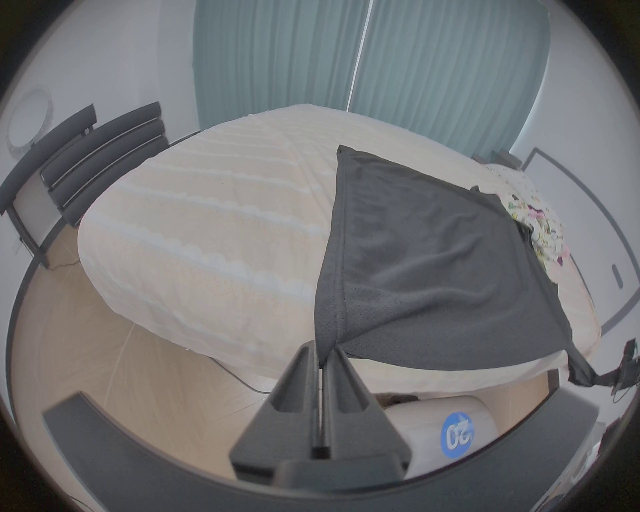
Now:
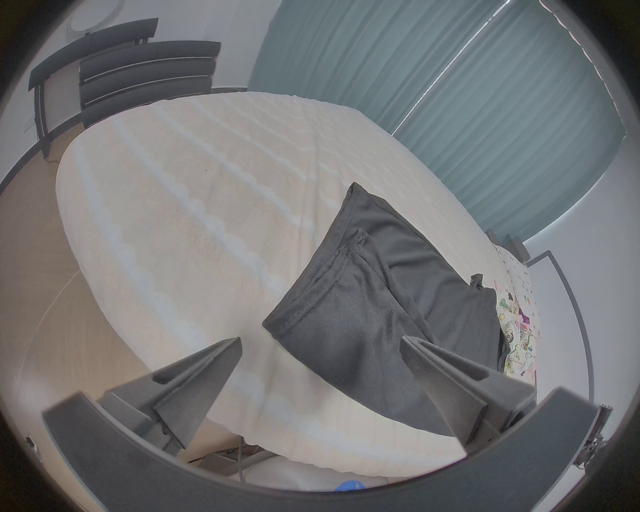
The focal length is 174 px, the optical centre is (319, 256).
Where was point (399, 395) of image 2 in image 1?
[450, 278]
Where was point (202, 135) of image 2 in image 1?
[202, 166]
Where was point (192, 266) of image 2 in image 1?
[249, 237]
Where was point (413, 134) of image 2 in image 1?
[364, 102]
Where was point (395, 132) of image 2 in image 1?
[348, 107]
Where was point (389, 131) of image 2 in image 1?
[342, 109]
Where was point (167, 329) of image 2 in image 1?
[247, 284]
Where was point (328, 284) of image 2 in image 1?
[352, 217]
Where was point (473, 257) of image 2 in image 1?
[465, 178]
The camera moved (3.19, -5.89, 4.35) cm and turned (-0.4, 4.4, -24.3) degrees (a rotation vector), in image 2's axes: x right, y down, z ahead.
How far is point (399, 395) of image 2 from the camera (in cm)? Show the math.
In image 1: (450, 278)
Lens distortion: too large to triangulate
Depth by eye ≈ 13.4 cm
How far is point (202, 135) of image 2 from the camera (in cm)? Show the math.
In image 1: (202, 166)
Lens distortion: too large to triangulate
Depth by eye ≈ 19.8 cm
